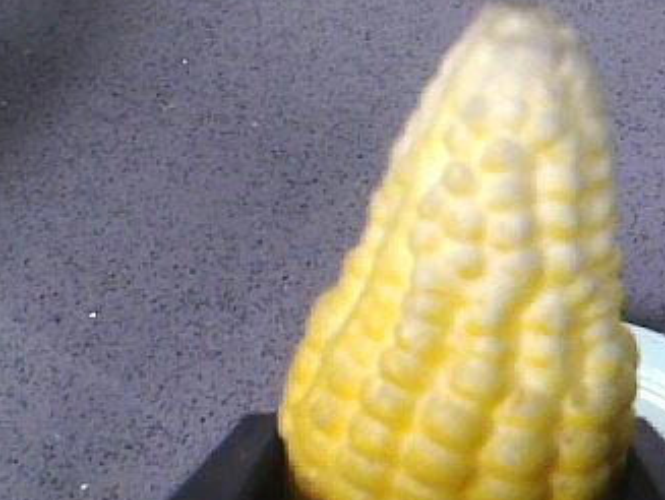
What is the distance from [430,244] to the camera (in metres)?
0.098

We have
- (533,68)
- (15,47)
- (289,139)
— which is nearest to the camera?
(533,68)

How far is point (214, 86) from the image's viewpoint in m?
0.585

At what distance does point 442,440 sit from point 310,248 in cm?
41.7

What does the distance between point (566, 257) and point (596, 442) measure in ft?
0.065

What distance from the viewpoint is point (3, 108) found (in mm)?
616

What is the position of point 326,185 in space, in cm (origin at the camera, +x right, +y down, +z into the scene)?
(-0.3, -3.4, 53.2)

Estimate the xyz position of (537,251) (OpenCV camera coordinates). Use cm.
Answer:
(2.0, 0.0, 9.6)

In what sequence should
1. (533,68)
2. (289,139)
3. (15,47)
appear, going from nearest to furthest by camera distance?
(533,68)
(289,139)
(15,47)

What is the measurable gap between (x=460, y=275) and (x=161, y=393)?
1.360 ft

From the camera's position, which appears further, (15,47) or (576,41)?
(15,47)

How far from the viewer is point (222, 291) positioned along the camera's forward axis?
51.6 centimetres

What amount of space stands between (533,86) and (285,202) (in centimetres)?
44.1

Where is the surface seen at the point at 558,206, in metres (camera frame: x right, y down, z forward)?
(0.022, -0.004, 0.095)

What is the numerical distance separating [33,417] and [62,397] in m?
0.016

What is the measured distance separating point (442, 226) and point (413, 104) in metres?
0.453

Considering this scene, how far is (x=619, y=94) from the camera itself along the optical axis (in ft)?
1.683

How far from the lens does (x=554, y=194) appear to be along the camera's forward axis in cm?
9.5

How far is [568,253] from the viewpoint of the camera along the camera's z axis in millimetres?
96

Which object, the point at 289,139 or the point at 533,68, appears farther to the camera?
the point at 289,139

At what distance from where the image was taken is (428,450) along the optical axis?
0.099 m

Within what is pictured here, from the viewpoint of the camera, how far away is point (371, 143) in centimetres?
53.8

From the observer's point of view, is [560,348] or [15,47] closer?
[560,348]
